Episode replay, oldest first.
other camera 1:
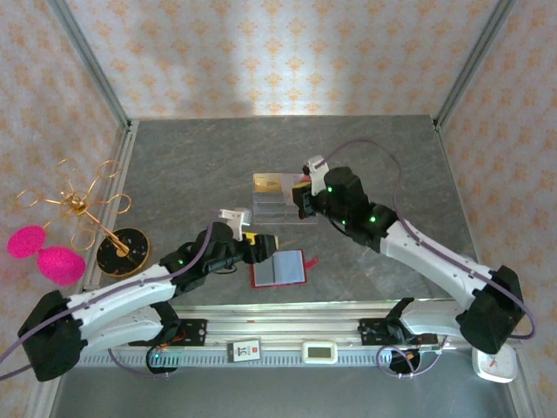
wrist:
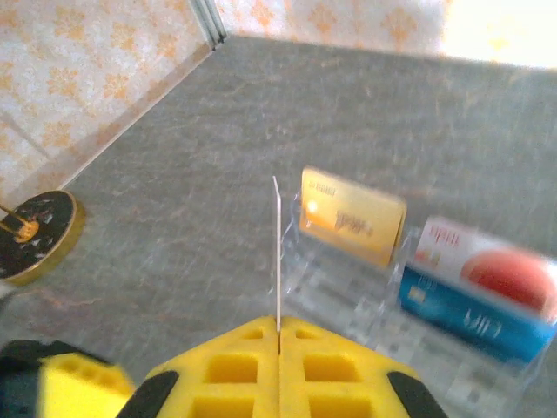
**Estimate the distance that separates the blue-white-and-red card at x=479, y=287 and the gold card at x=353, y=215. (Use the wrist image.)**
around 0.099 m

